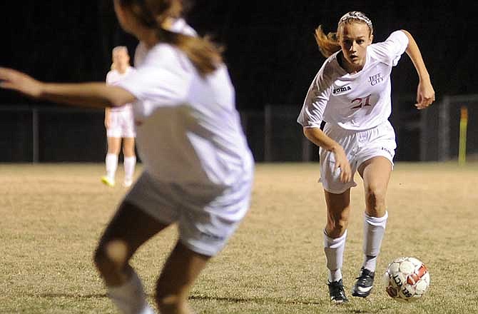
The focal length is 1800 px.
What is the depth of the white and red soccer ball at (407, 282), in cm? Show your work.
Edge pixels: (384, 279), (430, 279)
Physical size ≈ 30.8 cm
Apparent size = 430 − 384 = 46 px
Distance = focal length × physical size / apparent size = 1800 × 30.8 / 46 = 1205.2 cm
